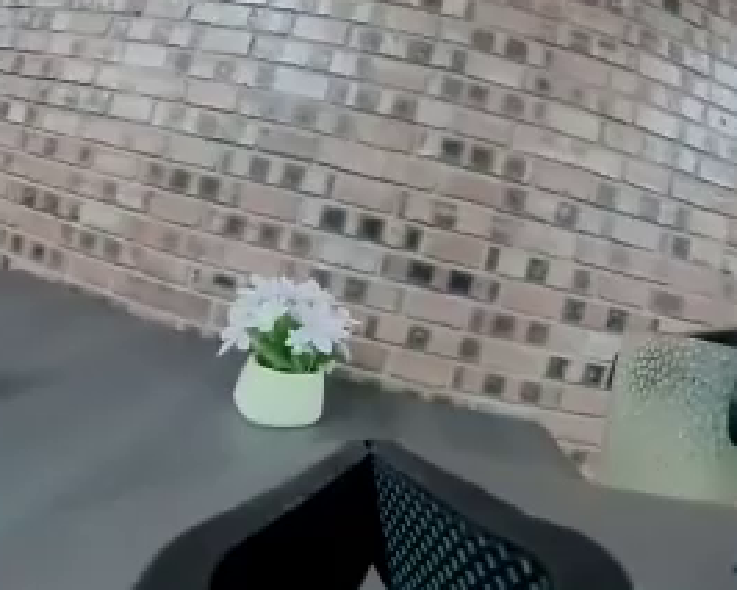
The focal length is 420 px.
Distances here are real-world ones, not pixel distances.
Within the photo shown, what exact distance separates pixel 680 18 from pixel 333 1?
785 mm

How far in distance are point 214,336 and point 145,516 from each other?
1.703 feet

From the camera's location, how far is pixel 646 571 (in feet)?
1.302

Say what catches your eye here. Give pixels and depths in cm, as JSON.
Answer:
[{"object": "cup", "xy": [691, 419], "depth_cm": 12.8}]

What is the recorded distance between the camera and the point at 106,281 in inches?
32.53

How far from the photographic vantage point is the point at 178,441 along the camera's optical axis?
18.45 inches

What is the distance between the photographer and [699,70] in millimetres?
693

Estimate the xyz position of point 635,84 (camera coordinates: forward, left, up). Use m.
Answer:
(0.709, -0.563, 0.424)

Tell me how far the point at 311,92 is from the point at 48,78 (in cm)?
66.1

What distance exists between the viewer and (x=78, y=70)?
76.1 centimetres

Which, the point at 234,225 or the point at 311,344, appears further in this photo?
the point at 234,225

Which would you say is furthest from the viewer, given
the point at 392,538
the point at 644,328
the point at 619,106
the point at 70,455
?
the point at 644,328

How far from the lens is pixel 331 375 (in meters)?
0.825

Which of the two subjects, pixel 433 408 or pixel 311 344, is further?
pixel 433 408

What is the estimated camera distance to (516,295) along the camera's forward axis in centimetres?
78.6

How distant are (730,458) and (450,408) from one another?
2.308 ft

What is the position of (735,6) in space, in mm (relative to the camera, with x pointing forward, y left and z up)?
(657, -900, 662)

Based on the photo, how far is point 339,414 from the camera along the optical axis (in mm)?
668
